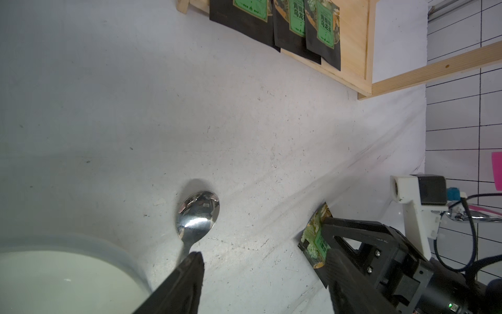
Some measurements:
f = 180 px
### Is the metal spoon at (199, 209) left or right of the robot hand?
Left

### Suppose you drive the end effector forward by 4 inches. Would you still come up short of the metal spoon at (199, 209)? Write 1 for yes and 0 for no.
0

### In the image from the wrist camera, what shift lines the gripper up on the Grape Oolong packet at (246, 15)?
Left: 0.5 inches and up: 4.9 inches

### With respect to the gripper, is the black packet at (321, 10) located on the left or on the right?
Right

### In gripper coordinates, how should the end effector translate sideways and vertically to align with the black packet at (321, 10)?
Right: 3.1 inches and up: 5.7 inches

